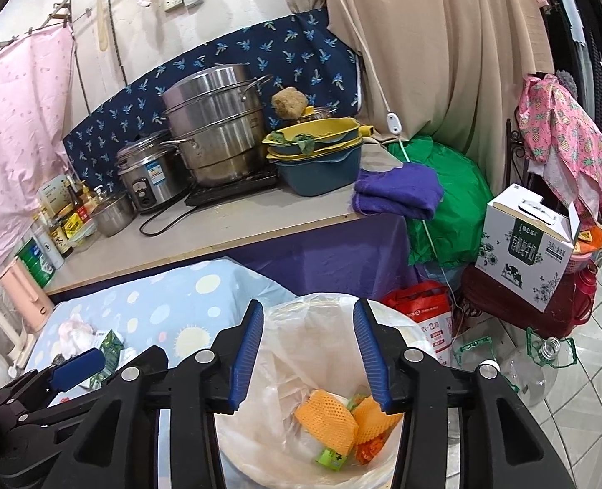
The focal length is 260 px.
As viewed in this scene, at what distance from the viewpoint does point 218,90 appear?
532 mm

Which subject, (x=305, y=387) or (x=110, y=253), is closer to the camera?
(x=305, y=387)

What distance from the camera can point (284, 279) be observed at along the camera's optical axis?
0.69 meters

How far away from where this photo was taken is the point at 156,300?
450 millimetres

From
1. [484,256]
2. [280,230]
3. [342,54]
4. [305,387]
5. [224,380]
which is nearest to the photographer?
[224,380]

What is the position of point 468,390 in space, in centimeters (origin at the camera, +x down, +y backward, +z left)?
(4.4, -5.7, -5.0)

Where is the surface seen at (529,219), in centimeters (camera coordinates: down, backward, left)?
(-5.8, -43.3, -54.4)

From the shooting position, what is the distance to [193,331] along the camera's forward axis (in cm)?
37.5

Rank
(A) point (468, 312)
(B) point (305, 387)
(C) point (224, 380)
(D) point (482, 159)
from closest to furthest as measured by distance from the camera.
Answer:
(C) point (224, 380), (B) point (305, 387), (D) point (482, 159), (A) point (468, 312)

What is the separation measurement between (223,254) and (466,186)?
682 millimetres

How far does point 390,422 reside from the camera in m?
0.26

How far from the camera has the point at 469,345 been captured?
51.0 cm

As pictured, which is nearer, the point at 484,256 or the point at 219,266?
the point at 219,266

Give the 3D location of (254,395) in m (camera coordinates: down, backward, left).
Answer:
(0.212, -0.315, 0.066)

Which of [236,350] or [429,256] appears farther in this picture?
[429,256]

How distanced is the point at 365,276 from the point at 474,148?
70.0 centimetres

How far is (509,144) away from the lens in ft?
2.24

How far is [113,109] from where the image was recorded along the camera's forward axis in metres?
0.79

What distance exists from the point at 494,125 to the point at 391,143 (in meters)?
0.41

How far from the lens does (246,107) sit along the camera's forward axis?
1.955 feet

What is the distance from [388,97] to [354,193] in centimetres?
47.2

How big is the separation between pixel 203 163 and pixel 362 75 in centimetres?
60.4

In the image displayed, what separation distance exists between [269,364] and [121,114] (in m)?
1.14
